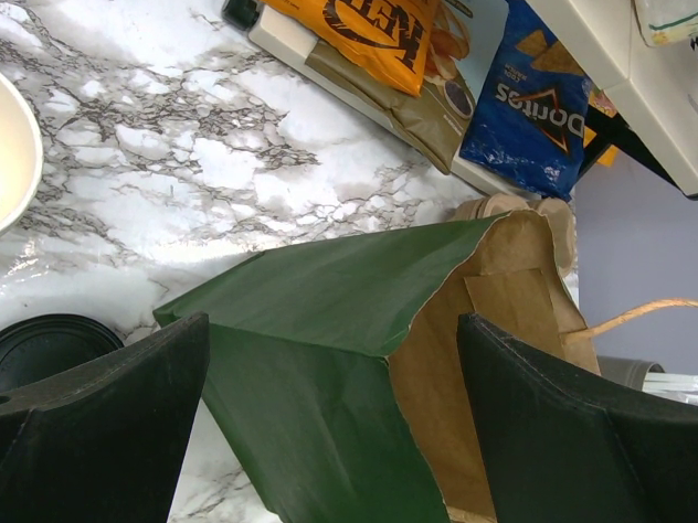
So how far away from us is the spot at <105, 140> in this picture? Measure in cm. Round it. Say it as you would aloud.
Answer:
thirty-two centimetres
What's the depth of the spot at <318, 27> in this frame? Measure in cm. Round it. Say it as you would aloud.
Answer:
thirty-nine centimetres
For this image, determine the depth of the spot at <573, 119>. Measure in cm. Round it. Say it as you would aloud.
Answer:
fifty-seven centimetres
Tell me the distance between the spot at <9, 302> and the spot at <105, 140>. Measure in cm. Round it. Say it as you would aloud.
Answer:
thirteen centimetres
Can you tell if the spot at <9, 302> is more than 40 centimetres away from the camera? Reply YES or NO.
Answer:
NO
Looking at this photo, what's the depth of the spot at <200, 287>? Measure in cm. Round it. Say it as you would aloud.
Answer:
thirty-five centimetres
